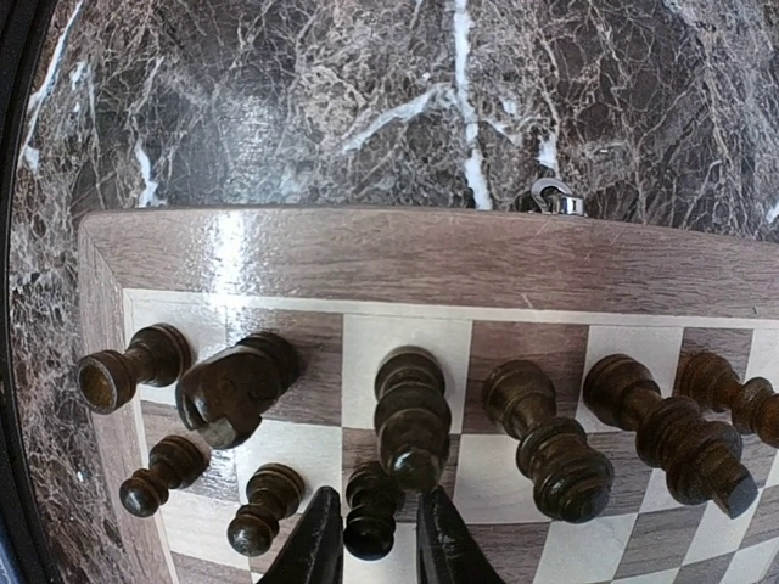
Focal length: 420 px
how far forward must the claw go to be level with the dark pawn @ [177, 461]
Tell me briefly.
Answer:
Looks like 0.7 cm.
Is the chessboard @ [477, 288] less than 10 cm from where the fingers end?
Answer:
yes
Give the up/down error between the gripper's forward axis and the dark pawn @ [177, 461], measured in the wrist camera view. Tell me briefly.
Answer:
Just 0.3 cm up.
Which way is the dark pawn @ [177, 461] from the fingertips, left or right, and how far? Tell me briefly.
Answer:
5.6 cm left, approximately.
